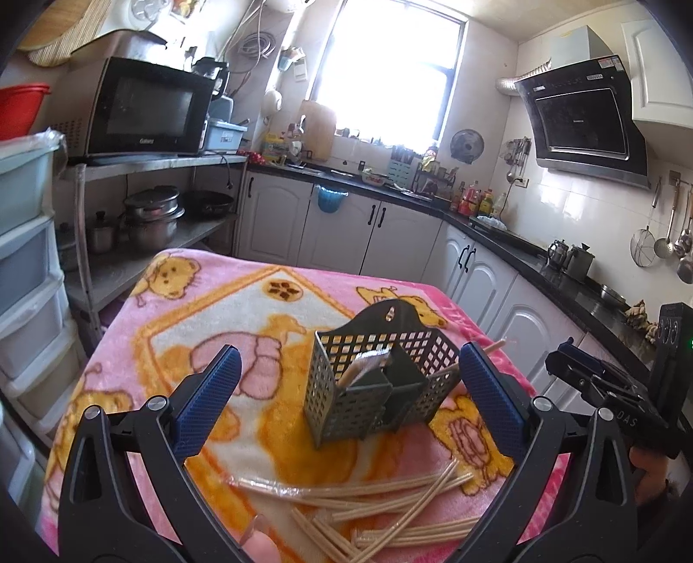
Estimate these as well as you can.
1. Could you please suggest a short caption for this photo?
Utensil holder and sticks in a kitchen
2. Is the pink bear-print blanket at x=260, y=312 located more distant from the camera compared to the spot at pixel x=265, y=56?
No
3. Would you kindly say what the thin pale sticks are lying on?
They are lying on a colourful, patterned fuzzy blanket.
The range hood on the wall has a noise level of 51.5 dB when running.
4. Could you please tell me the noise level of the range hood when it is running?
The range hood's noise level is 51.5 dB when running.
5. Who's farther from the camera here, the spot at pixel x=344, y=79 or the spot at pixel x=170, y=351?
Farther: the spot at pixel x=344, y=79
6. Which object lies further away from the lens, the dark perforated utensil holder at x=381, y=381 or the spot at pixel x=214, y=189?
The spot at pixel x=214, y=189 is deeper.
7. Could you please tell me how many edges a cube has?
Twelve edges
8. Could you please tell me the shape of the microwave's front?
Rectangular
9. Which one is more distant from the lens: the spot at pixel x=380, y=332 or the spot at pixel x=504, y=399?
That would be the spot at pixel x=380, y=332.
